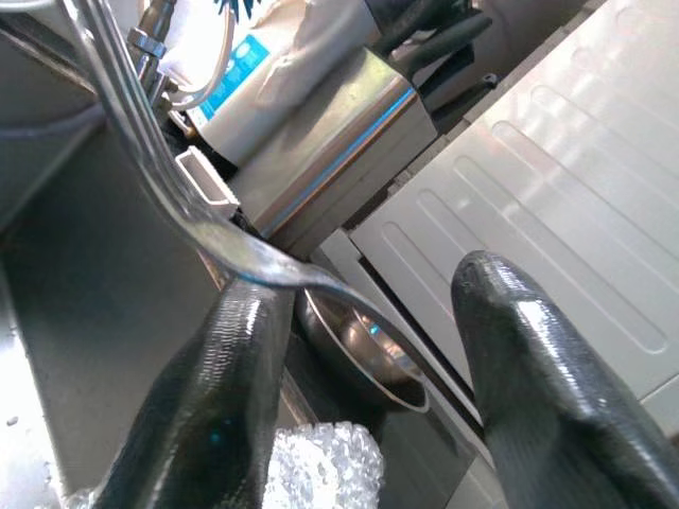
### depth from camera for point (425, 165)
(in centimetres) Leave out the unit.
69.8

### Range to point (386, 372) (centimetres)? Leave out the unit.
42.5

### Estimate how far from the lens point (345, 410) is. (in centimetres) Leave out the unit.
33.7

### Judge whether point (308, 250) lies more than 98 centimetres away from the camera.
No.

